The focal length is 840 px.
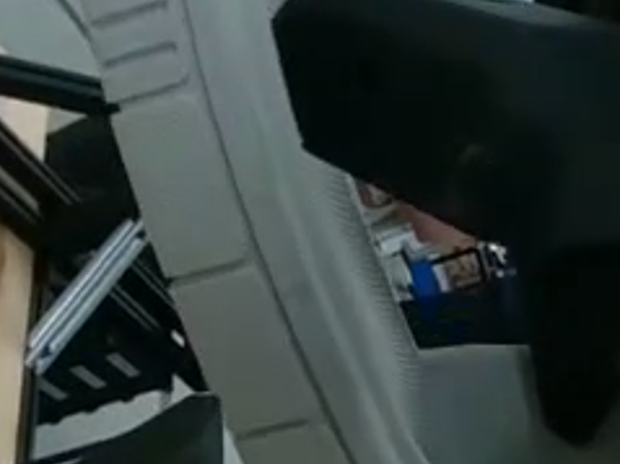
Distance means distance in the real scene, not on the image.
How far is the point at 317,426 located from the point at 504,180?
4.2cm

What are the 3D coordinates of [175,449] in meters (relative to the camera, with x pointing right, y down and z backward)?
(-0.014, 0.023, -0.088)

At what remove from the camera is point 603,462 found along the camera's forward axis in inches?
7.46

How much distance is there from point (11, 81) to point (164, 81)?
516mm

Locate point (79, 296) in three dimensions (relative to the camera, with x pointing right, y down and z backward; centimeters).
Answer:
(-18.2, 5.2, -67.6)

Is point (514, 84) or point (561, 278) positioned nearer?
point (514, 84)

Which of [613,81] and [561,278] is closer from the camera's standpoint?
[613,81]

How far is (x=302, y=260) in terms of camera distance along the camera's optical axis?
11.1 centimetres

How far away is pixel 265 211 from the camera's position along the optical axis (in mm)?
111

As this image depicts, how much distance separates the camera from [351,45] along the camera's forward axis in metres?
0.12

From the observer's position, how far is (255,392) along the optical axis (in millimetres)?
115

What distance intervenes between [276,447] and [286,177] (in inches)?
1.48

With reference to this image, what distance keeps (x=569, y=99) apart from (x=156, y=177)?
0.05 metres

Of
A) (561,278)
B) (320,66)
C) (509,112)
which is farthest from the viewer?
(561,278)

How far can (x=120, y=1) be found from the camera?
0.11 metres

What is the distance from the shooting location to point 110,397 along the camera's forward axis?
86.6cm

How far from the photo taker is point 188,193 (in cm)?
11.2

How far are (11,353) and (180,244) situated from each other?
563 millimetres

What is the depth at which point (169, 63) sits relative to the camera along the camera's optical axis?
4.36 inches

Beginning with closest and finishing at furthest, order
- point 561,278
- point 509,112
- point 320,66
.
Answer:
point 509,112 → point 320,66 → point 561,278

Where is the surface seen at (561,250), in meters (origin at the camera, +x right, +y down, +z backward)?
(0.033, 0.002, -0.109)
